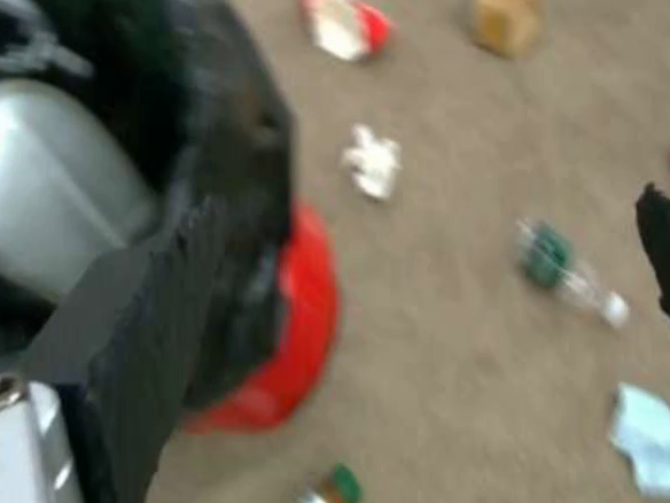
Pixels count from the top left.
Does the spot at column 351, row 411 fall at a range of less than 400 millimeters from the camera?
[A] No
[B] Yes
[A]
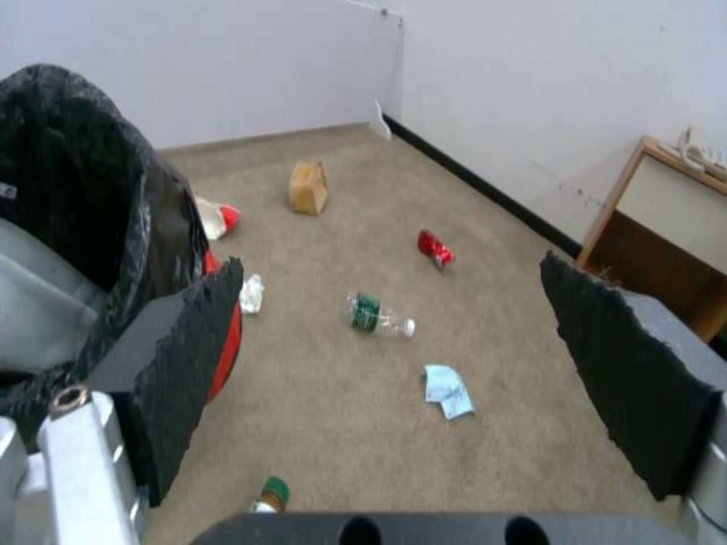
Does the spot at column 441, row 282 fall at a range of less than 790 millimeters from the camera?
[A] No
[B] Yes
[A]
